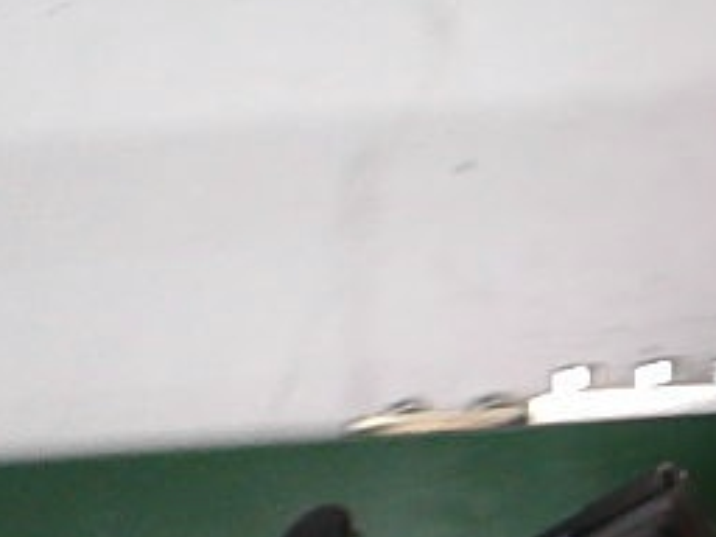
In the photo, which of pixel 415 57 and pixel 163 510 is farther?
pixel 415 57

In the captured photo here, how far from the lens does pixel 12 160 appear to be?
13.50 inches

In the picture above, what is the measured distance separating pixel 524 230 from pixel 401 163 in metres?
0.033

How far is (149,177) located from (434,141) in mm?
68

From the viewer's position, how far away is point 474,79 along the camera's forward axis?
0.315 metres

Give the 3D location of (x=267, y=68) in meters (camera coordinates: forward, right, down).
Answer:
(0.329, -0.021, -0.047)

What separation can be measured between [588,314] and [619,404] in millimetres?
74

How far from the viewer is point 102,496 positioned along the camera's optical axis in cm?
25.1

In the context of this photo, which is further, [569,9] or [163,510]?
[569,9]

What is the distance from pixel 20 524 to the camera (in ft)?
0.836

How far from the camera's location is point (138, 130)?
0.336m

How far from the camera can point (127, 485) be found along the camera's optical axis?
25.0 centimetres

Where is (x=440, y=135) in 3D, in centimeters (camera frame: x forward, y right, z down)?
(31.6, 1.9, -3.0)

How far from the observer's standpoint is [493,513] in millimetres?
232

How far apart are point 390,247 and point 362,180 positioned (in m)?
0.017

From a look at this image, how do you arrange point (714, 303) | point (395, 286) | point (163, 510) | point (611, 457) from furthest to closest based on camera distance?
point (395, 286) → point (714, 303) → point (163, 510) → point (611, 457)

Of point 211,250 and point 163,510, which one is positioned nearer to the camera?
point 163,510

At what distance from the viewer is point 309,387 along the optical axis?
0.315 m

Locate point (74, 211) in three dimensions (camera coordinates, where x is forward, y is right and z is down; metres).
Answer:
(0.337, -0.066, -0.014)

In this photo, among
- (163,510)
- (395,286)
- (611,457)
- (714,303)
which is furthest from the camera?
(395,286)

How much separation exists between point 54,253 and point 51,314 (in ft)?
0.047

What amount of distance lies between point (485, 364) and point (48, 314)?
0.103 metres

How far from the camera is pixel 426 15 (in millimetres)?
320
